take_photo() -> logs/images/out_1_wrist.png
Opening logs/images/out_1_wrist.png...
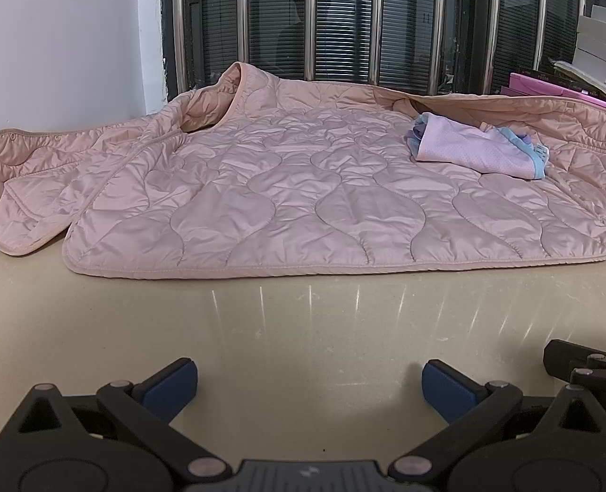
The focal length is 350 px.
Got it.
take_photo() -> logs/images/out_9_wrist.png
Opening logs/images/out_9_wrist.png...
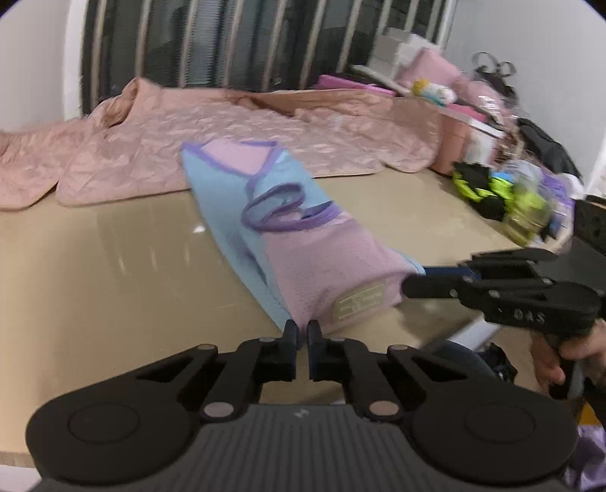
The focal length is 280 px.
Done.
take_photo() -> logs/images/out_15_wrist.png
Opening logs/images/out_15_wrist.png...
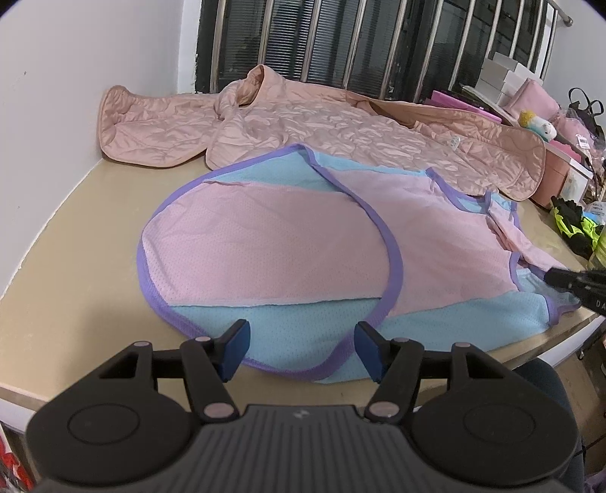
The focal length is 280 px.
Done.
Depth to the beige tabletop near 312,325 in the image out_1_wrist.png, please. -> The depth is 18.1cm.
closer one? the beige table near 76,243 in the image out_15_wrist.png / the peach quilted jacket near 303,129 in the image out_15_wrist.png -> It's the beige table.
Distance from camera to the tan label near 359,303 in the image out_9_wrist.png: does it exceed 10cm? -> yes
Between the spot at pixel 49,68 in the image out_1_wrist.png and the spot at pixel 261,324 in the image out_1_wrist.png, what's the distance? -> About 53.0cm apart.
